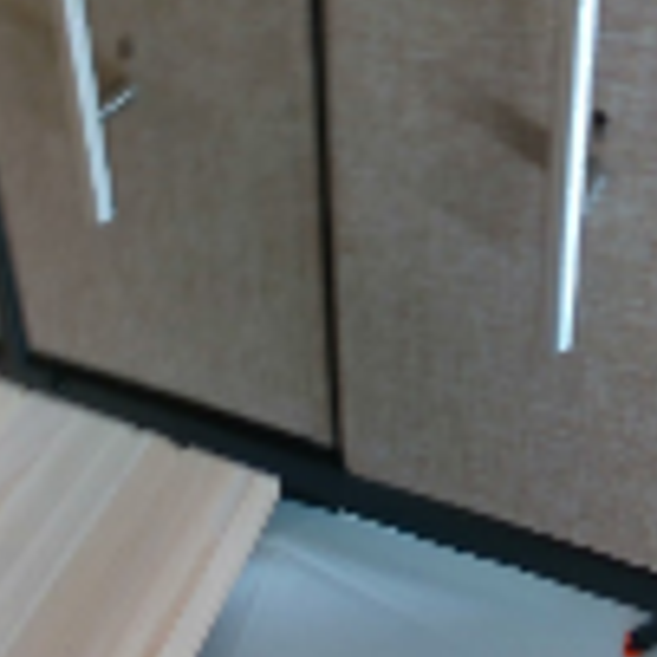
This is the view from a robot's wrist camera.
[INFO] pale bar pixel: (81, 68)
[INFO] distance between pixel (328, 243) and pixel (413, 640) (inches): 20.8
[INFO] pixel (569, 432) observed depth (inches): 13.0
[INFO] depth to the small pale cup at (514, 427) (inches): not in the image
